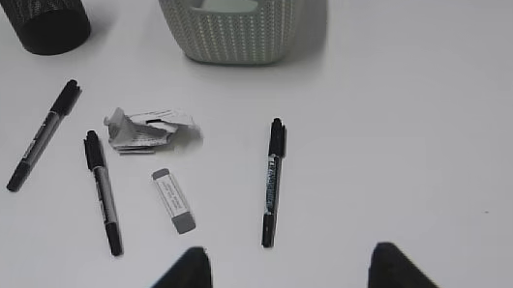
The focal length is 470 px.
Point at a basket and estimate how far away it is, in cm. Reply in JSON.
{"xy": [229, 15], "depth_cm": 45.3}
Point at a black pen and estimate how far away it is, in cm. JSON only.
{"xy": [279, 131], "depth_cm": 44.4}
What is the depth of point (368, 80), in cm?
50.3
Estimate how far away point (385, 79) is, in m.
0.503
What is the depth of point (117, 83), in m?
0.500
